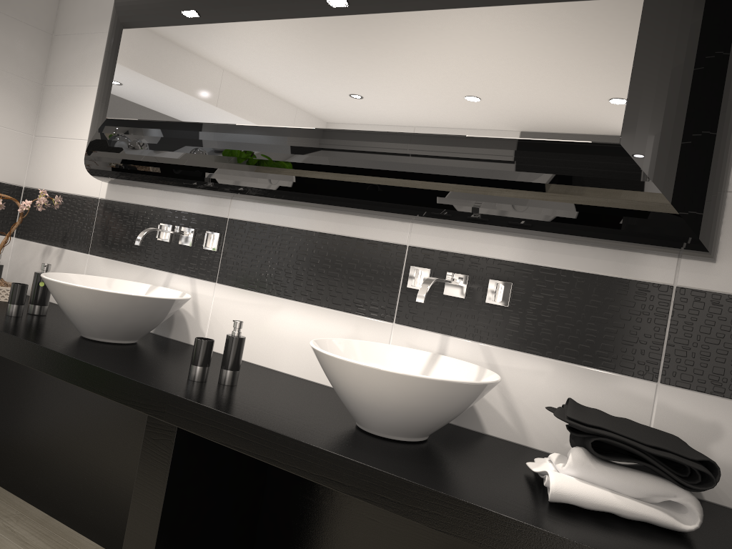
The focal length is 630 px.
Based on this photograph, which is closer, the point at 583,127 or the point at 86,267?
the point at 583,127

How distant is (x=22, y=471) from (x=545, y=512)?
2496 mm

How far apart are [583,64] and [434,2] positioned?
1.75ft

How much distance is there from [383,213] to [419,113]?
38 cm

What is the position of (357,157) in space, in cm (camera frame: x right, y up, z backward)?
(-3, 32, -208)

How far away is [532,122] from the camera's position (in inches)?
70.2

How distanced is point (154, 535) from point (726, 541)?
1.46 m

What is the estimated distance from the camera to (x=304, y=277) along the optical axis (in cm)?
244

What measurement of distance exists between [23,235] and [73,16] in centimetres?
120

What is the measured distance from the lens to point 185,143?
2490mm

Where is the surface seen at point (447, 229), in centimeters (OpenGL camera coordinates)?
(28, 8, -216)

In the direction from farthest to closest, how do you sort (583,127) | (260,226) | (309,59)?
(260,226) → (309,59) → (583,127)

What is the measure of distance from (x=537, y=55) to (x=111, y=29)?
1954 millimetres

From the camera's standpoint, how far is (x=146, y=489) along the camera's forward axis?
1.83m

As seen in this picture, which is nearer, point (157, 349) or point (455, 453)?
point (455, 453)

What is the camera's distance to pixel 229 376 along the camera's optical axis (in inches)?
80.6

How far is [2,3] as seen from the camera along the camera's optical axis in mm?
3204

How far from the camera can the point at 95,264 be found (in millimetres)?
3064

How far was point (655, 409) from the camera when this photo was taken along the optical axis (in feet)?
5.85

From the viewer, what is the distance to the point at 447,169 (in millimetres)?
1919

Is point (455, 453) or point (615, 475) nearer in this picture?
point (615, 475)

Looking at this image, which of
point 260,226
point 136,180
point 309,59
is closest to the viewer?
point 309,59

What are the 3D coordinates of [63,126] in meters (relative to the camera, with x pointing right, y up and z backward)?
(-1.58, 0.67, -3.31)
